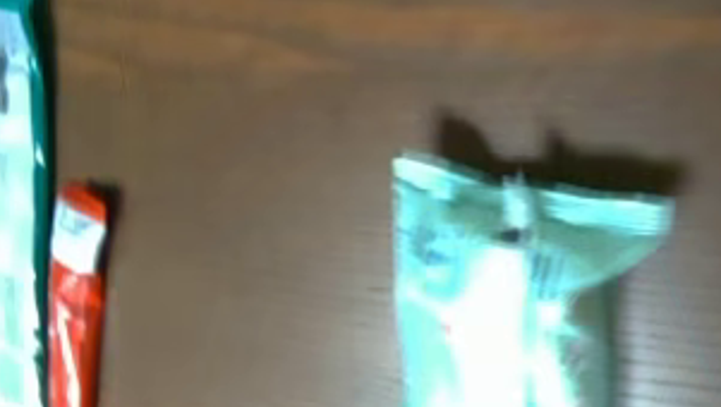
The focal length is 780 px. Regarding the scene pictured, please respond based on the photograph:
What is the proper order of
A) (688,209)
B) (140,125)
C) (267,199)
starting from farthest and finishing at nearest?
(140,125) → (267,199) → (688,209)

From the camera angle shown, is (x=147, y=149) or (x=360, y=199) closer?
(x=360, y=199)

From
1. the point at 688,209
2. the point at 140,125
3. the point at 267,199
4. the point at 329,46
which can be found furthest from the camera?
the point at 140,125

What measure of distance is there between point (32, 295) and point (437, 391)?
0.705 ft

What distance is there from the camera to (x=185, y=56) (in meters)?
0.312

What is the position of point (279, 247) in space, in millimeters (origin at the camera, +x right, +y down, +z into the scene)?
(-33, 18, 310)

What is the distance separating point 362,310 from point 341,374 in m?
0.031

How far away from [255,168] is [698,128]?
161 mm

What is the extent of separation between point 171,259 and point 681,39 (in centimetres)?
21.9

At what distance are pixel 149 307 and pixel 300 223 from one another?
9.4 centimetres

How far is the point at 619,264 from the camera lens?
22.8 cm

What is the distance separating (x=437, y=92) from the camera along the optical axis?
268 millimetres

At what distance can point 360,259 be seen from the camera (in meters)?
0.295

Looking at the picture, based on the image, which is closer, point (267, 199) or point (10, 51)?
point (267, 199)

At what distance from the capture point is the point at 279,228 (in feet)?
1.011

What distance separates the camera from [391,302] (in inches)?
11.52

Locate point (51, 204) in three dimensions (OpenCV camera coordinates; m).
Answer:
(-0.145, 0.001, 0.361)

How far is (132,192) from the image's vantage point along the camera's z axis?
1.114 ft

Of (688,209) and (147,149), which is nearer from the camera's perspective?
(688,209)

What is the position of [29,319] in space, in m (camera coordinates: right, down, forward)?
(-0.161, 0.056, 0.372)

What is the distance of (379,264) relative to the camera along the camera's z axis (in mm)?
291

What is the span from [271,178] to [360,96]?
51 millimetres

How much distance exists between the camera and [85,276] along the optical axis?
347 mm
